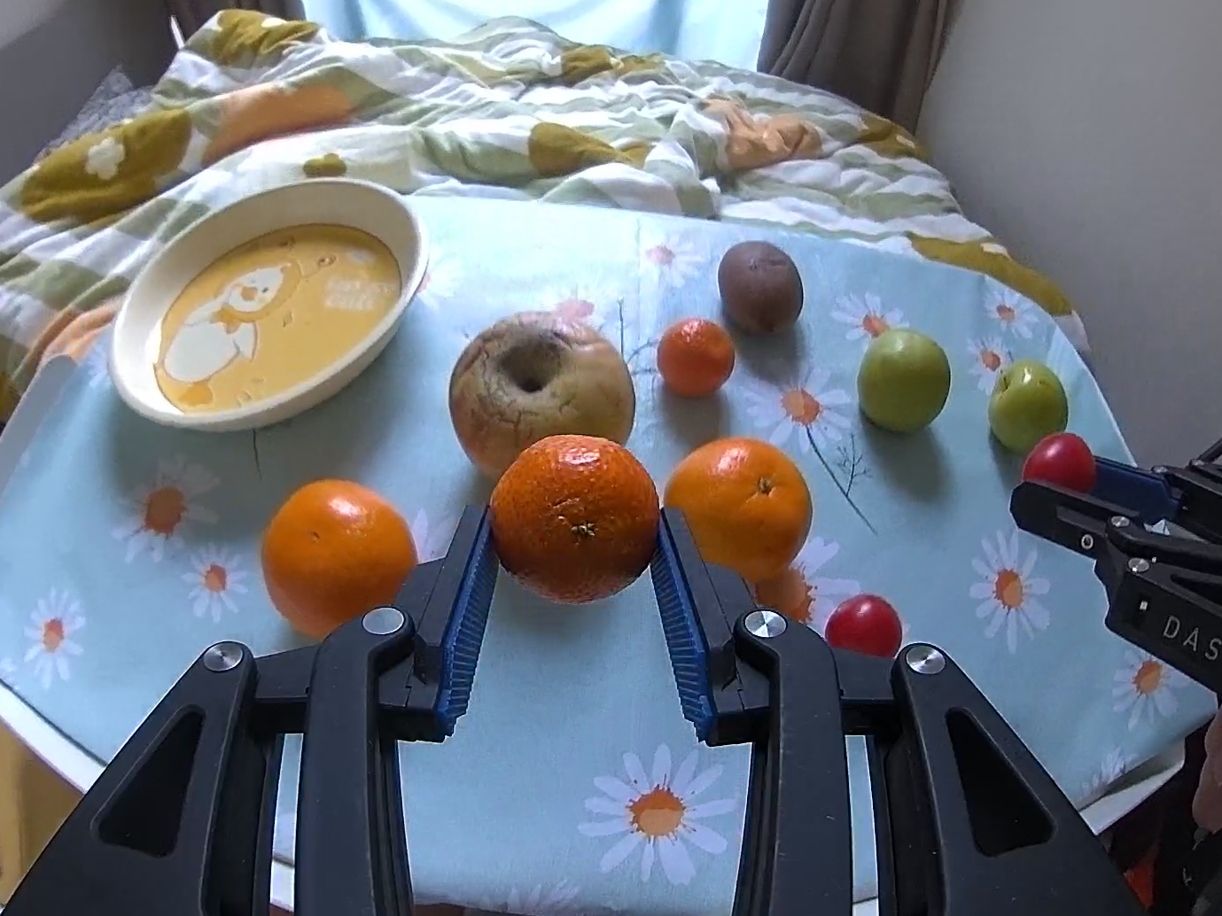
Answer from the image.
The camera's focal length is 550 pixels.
Compared with the kiwi, does the small mandarin at (573, 517) need the focus ring turned more toward minimum focus?
yes
Using only one horizontal arrow key, which one, left or right, walks a crosshair from the kiwi onto the small mandarin at (573, 517)?
left
Was the camera aimed too far left to have the cream oval dish at (137, 362) centred?
no
Seen from the camera, does reaching the small mandarin at (573, 517) from its right put the hand between the kiwi and the small mandarin at (573, 517)?
yes
Suppose a leash fixed at the camera lets a toy go as far as the kiwi at most. Could the toy get to the small mandarin at (573, 517)?
yes
